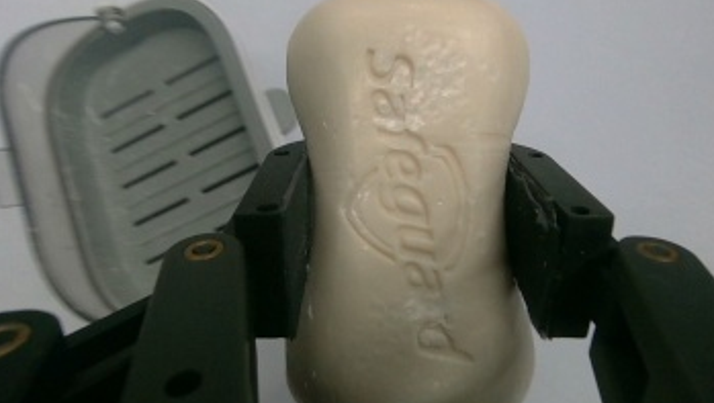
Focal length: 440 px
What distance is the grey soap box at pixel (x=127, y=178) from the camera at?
182 mm
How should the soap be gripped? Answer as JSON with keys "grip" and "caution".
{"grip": "hold both sides at the narrow middle", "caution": "it may be slippery, so grip firmly without crushing it"}
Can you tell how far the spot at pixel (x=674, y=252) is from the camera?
68 mm
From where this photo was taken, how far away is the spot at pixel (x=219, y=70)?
173 mm
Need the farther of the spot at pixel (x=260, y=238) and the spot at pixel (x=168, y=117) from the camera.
the spot at pixel (x=168, y=117)
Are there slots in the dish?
Yes, it has several slots.
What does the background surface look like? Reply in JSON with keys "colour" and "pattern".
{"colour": "pale grey-white", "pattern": "plain"}
